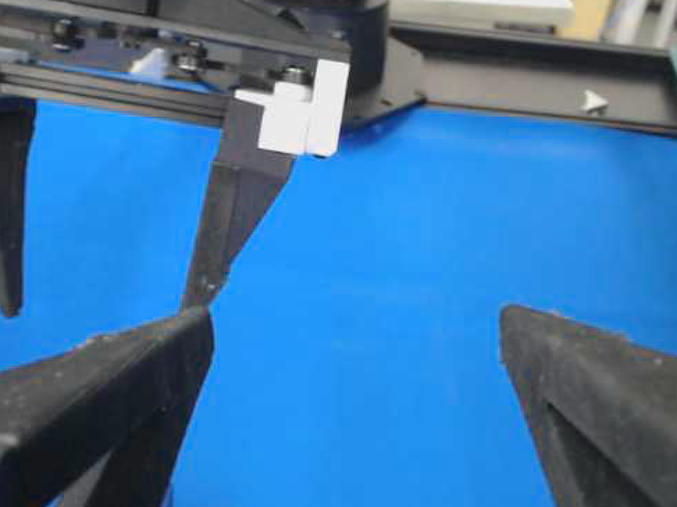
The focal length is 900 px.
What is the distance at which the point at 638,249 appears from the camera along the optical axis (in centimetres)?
66.4

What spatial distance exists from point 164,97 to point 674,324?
0.441 m

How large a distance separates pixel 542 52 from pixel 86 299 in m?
0.533

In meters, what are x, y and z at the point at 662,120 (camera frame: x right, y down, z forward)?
(0.295, -0.122, 0.818)

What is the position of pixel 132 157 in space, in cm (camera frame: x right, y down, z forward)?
(-15.5, -7.2, 69.0)

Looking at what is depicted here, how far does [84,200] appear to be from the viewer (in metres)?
0.641

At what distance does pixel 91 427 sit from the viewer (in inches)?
4.13

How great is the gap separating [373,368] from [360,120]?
0.258 metres

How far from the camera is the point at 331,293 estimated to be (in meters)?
0.596

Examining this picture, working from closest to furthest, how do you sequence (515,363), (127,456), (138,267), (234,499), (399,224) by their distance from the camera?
1. (127,456)
2. (515,363)
3. (234,499)
4. (138,267)
5. (399,224)

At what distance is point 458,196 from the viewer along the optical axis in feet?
2.264

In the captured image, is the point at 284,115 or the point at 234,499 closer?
the point at 284,115

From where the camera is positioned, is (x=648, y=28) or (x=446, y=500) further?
(x=648, y=28)

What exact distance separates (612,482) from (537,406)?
0.062ft

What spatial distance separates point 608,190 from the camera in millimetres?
716

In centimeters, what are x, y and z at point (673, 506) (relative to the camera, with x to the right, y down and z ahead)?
(3.3, 2.5, 8.8)

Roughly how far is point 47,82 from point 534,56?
68.8 cm

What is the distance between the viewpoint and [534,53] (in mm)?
888

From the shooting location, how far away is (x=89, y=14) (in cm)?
26.0

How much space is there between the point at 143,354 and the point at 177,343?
1.4cm

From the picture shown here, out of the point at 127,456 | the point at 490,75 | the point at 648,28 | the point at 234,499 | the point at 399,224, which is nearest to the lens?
the point at 127,456

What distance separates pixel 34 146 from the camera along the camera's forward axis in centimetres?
68.4

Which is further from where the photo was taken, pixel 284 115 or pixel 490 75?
pixel 490 75
